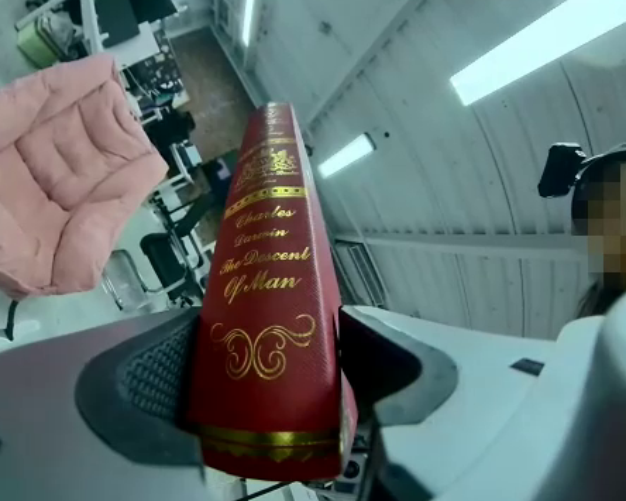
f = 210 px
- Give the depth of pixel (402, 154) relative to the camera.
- roughly 2.07 meters
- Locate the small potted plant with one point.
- I don't see a small potted plant.
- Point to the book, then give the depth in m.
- (267, 299), 0.08 meters
